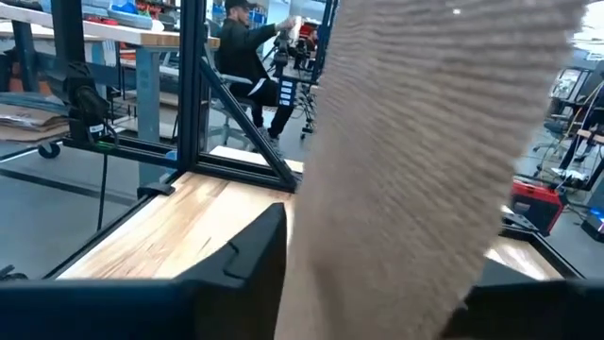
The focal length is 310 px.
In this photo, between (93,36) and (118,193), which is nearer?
(93,36)

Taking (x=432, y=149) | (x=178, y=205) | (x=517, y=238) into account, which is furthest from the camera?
(x=517, y=238)

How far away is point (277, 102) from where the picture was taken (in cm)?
219.3

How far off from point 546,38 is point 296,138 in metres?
3.381

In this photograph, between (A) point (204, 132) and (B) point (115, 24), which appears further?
(B) point (115, 24)

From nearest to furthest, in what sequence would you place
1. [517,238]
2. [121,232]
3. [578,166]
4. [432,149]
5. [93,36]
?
[432,149] → [121,232] → [517,238] → [93,36] → [578,166]

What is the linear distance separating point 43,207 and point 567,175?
14.941 ft

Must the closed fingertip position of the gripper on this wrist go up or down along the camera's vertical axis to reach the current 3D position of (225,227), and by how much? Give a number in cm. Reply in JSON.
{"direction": "down", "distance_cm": 7.6}

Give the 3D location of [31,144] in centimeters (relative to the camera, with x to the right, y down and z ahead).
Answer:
(-127.8, -10.9, 143.3)

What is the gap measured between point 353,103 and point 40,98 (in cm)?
225.6

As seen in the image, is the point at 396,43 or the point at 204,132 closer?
the point at 396,43

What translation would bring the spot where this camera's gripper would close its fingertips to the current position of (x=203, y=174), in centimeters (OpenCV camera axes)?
(-21.7, -0.6, 53.6)

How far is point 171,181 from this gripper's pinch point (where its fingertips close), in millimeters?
553

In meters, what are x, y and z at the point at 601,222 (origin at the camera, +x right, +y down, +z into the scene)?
(2.490, 0.451, 2.509)

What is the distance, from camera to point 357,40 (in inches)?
3.24

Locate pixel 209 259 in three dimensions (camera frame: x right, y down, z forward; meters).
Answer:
(-0.020, 0.020, 0.065)

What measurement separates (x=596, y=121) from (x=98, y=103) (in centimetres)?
423.9

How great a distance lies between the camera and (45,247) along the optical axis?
4.402 feet

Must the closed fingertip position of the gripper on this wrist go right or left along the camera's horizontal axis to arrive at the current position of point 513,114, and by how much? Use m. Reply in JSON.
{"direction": "right", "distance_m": 0.021}

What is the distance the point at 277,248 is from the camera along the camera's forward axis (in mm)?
85

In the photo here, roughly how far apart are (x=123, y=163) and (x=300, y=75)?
1.399 metres

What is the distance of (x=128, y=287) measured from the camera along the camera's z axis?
3.6cm

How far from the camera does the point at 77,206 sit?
164.4 cm

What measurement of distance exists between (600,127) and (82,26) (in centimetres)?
425.1

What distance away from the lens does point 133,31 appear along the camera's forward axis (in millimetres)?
1080

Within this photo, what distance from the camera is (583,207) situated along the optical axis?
2875 mm

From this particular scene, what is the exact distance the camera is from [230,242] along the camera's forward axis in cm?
7.4
